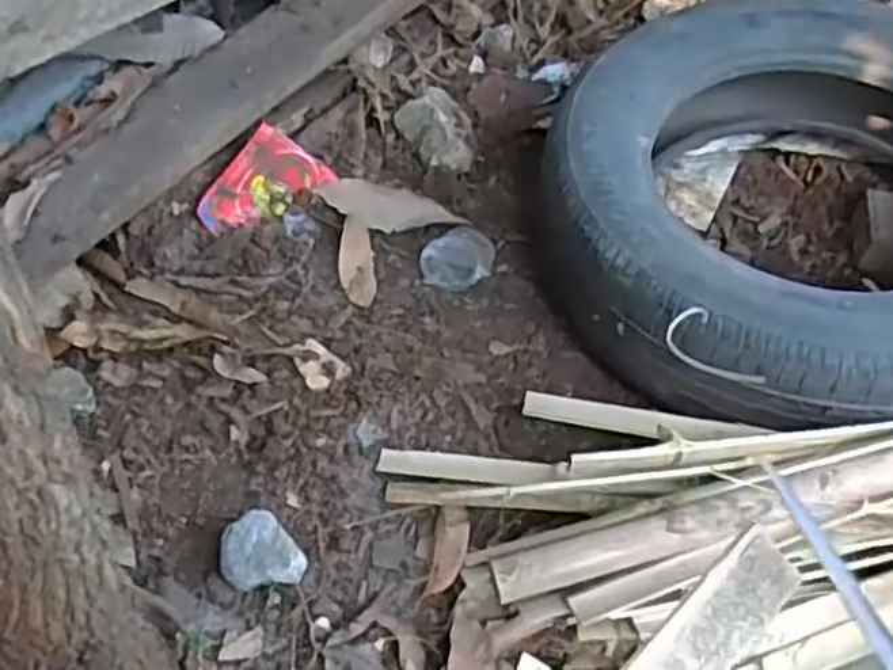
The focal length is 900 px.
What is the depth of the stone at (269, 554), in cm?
85.6
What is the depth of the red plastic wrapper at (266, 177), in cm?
115.1
